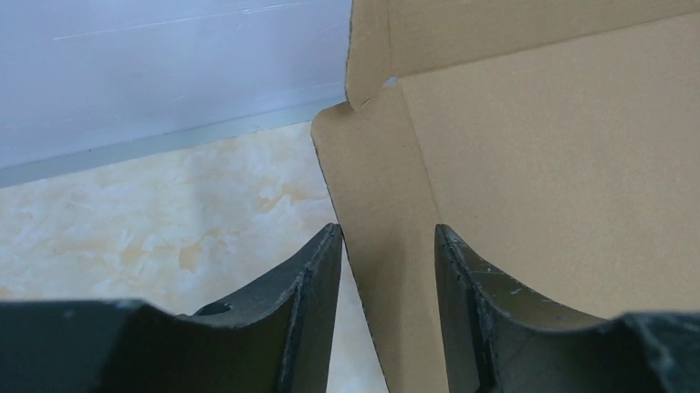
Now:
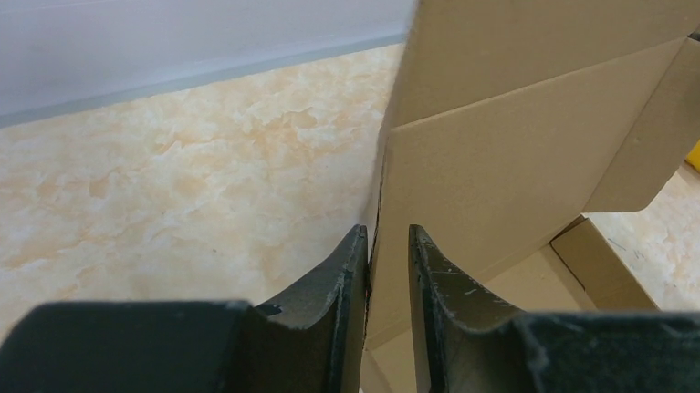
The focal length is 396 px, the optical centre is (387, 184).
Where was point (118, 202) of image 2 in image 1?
[211, 280]
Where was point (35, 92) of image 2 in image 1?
[130, 123]
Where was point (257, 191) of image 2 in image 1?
hidden
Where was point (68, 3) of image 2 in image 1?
[172, 18]
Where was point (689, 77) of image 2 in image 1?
out of view
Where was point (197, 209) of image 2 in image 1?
hidden
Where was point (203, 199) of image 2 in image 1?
hidden
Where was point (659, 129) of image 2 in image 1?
out of view
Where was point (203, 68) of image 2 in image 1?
[319, 94]
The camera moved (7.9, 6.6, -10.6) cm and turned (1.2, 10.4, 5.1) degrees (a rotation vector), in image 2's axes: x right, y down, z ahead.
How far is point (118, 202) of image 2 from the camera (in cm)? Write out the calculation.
Same point in image 1: (211, 280)
Lens distortion: small
Corrected for the turn = (211, 280) rotated by (-1.2, -10.4, -5.1) degrees = (126, 320)
Disparity in y = 320 − 202 = 118 px
Pixels from centre = 320 − 184 = 136 px
Depth = (focal length × move down − pixels from centre × move ahead) / disparity = (396 × 6.6 − 136 × (-10.6)) / 118 = (2613.6 − (-1441.6)) / 118 = 4055.2 / 118 = 34.4 cm
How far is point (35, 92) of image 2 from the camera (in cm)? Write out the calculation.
Same point in image 1: (130, 123)
Lens distortion: small
Corrected for the turn = (130, 123) rotated by (-1.2, -10.4, -5.1) degrees = (9, 153)
Disparity in y = 153 − 92 = 61 px
Pixels from centre = 153 − 184 = -31 px
Depth = (focal length × move down − pixels from centre × move ahead) / disparity = (396 × 6.6 − (-31) × (-10.6)) / 61 = (2613.6 − 328.6) / 61 = 2285 / 61 = 37.5 cm
